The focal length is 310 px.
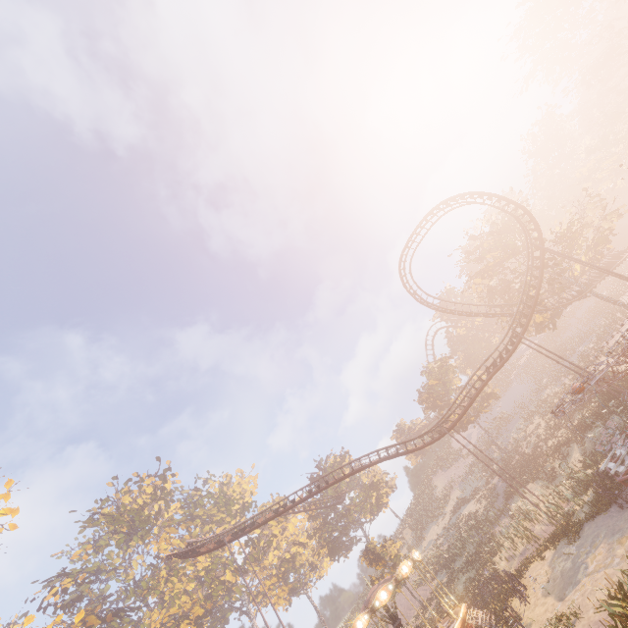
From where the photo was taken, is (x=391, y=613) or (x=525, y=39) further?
(x=525, y=39)

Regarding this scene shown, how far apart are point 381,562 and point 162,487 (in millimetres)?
41086

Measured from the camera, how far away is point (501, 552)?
25266mm

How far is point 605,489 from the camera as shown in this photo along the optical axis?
16.7 metres

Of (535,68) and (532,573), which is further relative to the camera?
(535,68)

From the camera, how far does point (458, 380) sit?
51031 mm

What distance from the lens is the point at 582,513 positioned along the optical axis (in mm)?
19359

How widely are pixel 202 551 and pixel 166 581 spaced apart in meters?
20.9

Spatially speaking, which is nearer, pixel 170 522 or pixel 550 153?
pixel 170 522

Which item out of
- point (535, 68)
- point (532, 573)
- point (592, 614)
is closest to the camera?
point (592, 614)

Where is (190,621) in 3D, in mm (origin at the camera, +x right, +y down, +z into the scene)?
(-16631, 41545, 42406)

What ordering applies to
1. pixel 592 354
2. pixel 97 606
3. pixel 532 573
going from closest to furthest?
pixel 532 573, pixel 592 354, pixel 97 606

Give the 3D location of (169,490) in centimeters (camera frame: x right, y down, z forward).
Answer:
(-2563, 3118, 5559)

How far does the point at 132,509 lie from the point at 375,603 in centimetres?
4513

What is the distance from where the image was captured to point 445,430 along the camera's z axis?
27.7 metres

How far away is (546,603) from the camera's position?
47.4 ft

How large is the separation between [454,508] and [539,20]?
272 feet

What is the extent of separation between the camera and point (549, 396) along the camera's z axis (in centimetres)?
4447

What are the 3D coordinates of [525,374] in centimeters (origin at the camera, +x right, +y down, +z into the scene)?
(4234, 1208, 6288)

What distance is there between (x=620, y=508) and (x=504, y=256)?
27.0 m

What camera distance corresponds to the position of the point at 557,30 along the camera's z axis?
56750mm

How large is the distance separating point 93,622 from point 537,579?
46.9 meters

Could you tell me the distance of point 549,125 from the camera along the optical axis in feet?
184
